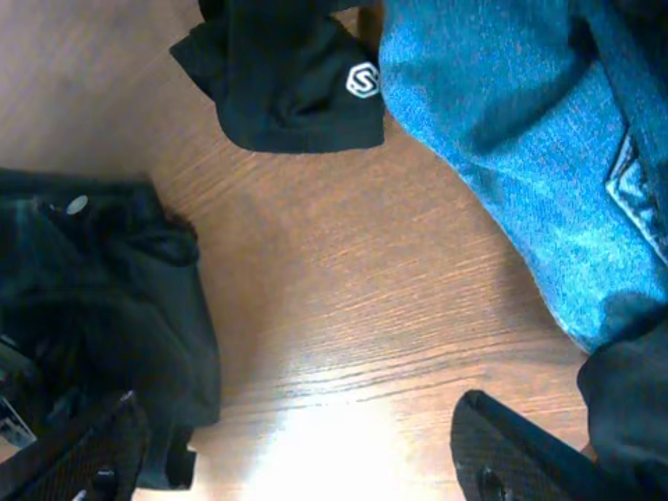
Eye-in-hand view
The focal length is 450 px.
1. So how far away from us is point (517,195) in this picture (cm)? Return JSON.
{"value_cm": 18.3}
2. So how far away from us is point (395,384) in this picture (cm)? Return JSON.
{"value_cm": 30.5}
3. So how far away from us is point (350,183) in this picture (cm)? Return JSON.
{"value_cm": 27.0}
